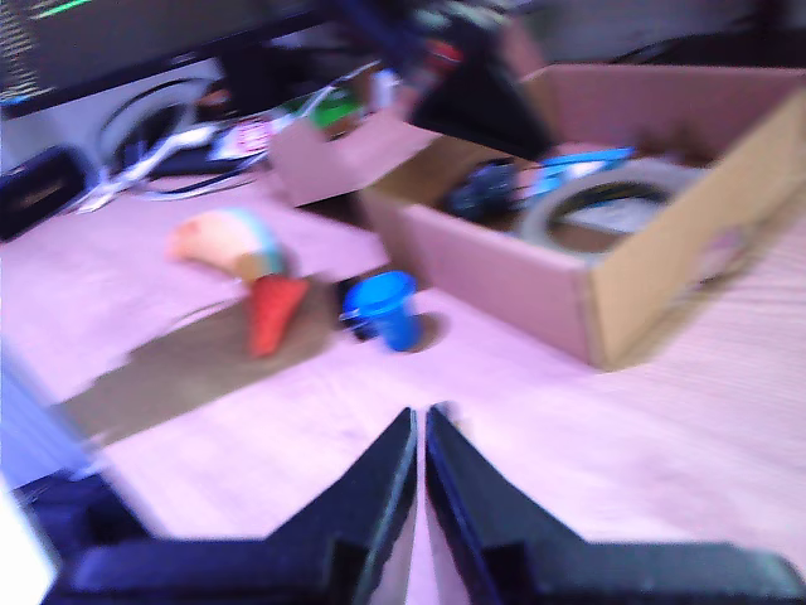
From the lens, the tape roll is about 405 mm away.
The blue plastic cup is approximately 48 mm in width.
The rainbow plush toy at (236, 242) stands 49 mm high.
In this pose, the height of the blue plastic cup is 40 mm.
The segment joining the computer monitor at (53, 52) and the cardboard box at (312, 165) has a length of 505 mm.
